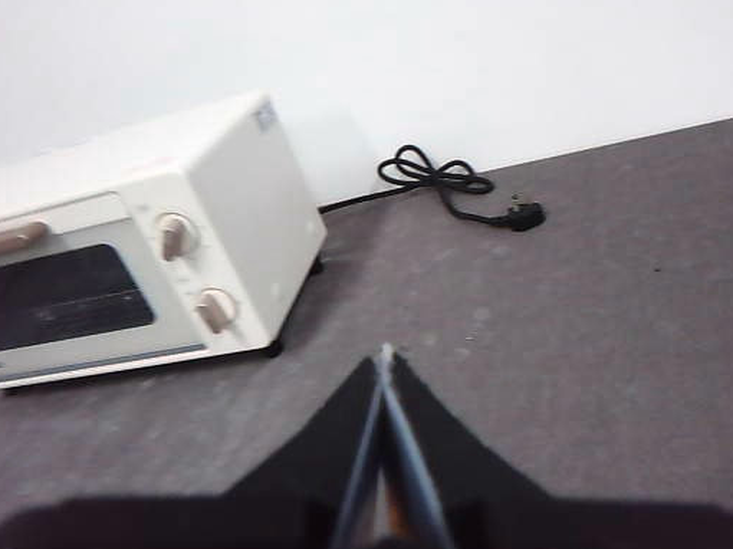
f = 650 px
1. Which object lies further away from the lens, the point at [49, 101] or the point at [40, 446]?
It would be the point at [49, 101].
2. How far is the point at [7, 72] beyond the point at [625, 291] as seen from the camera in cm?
32.2cm farther.
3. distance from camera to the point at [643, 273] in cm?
Around 53.8cm.
